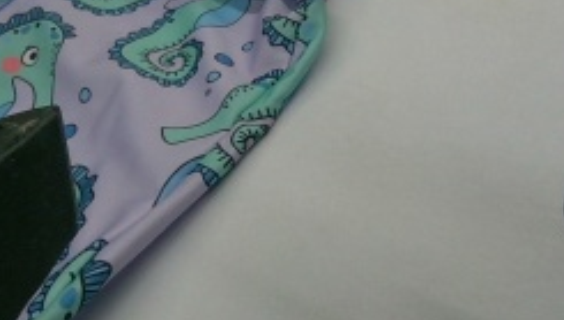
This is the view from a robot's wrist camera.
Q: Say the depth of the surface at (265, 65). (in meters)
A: Approximately 0.198m
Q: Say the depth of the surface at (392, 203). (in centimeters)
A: Approximately 15.1cm
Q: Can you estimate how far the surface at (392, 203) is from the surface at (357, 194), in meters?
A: Approximately 0.011m
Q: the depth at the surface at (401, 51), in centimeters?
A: Approximately 19.8cm
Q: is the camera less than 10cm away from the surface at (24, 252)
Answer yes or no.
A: Yes
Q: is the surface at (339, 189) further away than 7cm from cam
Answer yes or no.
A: Yes
